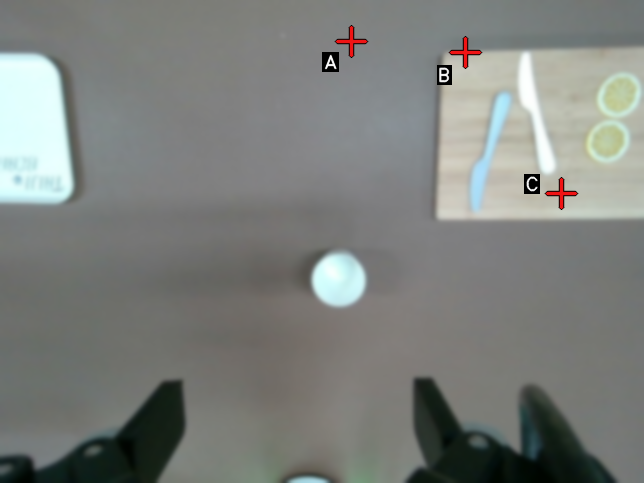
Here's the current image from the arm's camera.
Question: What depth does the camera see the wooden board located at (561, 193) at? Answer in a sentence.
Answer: I'd say 58.5 cm.

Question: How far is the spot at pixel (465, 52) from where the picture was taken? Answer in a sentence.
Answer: Its depth is about 55.0 cm.

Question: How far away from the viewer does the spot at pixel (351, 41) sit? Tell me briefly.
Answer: Roughly 56.0 cm from the viewpoint.

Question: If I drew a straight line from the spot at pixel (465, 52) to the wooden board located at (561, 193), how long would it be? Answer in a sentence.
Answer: It's about 25.5 cm.

